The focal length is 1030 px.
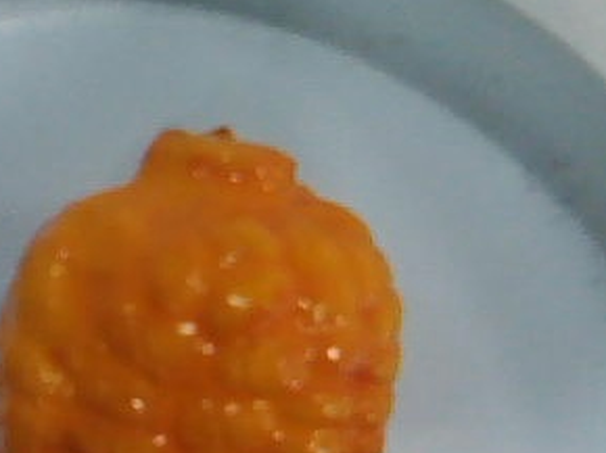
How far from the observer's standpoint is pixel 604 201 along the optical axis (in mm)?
149

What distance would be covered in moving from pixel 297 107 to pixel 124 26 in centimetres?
2.7

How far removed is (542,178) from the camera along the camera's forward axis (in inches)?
5.87

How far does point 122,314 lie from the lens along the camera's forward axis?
0.094 meters

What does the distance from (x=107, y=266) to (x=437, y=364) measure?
7.0cm

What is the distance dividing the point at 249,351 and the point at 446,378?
6.4 centimetres

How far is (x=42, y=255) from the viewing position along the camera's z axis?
0.098 m

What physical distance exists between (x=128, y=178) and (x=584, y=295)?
66 mm

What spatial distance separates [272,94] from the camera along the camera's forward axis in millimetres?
145

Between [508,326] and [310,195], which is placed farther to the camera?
[508,326]

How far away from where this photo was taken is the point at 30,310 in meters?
0.096

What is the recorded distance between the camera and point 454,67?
14.6 centimetres

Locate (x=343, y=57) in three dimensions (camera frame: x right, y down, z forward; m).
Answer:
(0.005, -0.023, 0.145)

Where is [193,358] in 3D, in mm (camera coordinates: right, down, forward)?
(-10, 12, 93)

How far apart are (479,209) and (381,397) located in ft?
0.172

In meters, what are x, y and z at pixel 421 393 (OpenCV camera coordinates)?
(0.017, 0.024, 0.152)

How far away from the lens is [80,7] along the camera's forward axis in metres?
0.143

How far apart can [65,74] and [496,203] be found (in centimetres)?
6.3

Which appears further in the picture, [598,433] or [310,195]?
[598,433]

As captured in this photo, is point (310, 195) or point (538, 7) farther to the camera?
point (538, 7)

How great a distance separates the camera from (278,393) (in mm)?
95
